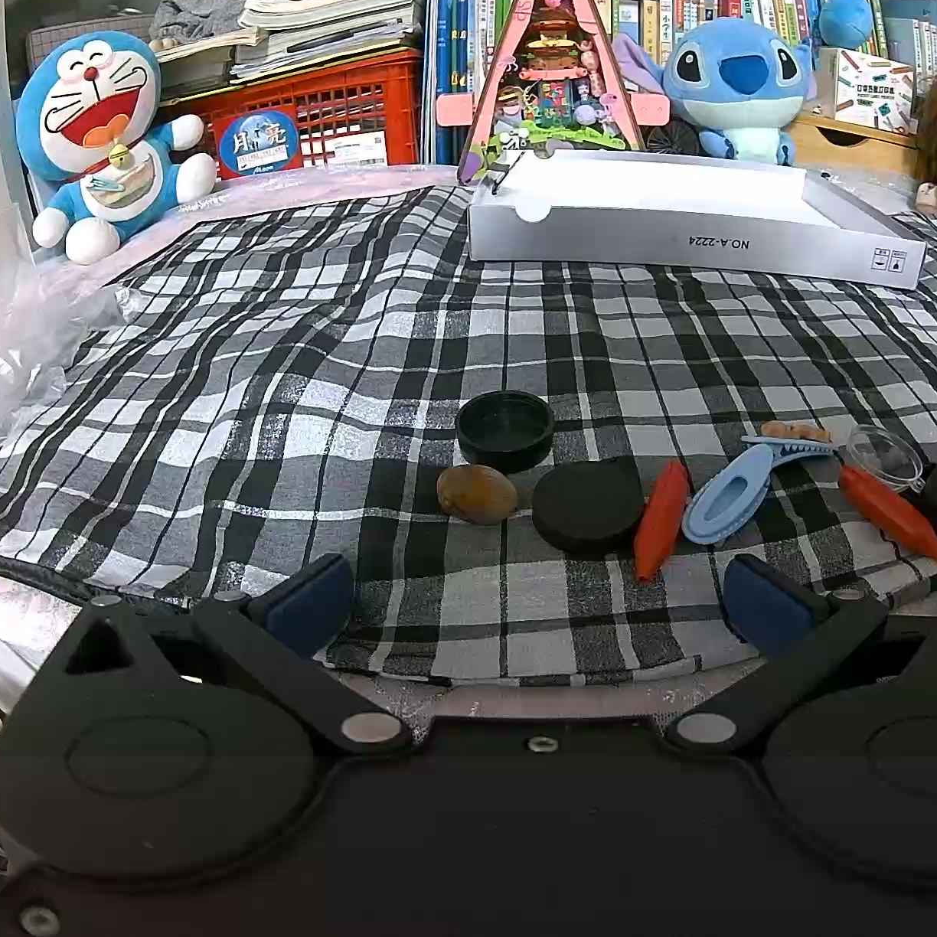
Turn the image upside down: which of the Doraemon plush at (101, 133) or the black cap at (586, 507) would now appear lower?
Answer:
the Doraemon plush
If the Doraemon plush were turned to face toward the black cap at (586, 507), which way would it face in the image, right or left?
Answer:
right
With depth measured from the camera, does `depth(the black cap at (586, 507)) > depth(the Doraemon plush)` hold?
Answer:
no
To pan the camera from the black cap at (586, 507) toward the Doraemon plush, which way should it not turn, left or right?
Answer:
right
Scanning this photo from bottom to top, which of the Doraemon plush or the black cap at (586, 507) do you reach last?
Answer:
the Doraemon plush
